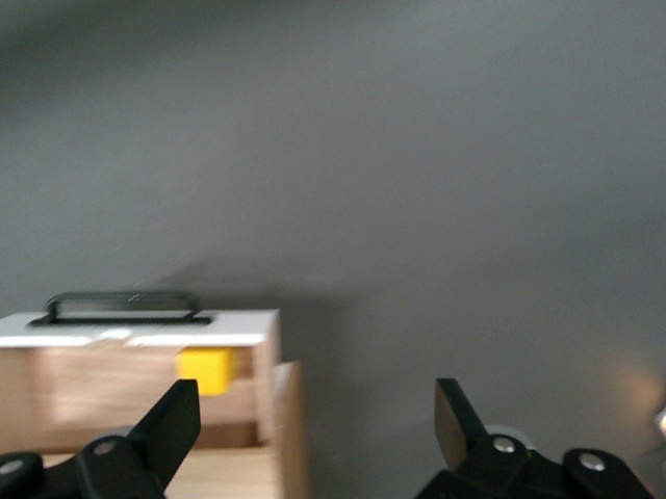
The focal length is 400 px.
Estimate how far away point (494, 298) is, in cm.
59.9
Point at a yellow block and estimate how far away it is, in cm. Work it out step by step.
Position in the image: (209, 366)
Edge pixels: (178, 371), (232, 371)
Span in pixels = 232 - 178 = 54 px
True span ≈ 6.0 cm
Distance = focal length × true span / span in pixels = 400 × 6.0 / 54 = 44.4 cm
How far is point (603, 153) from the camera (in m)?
0.56
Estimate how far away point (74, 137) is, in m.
0.55
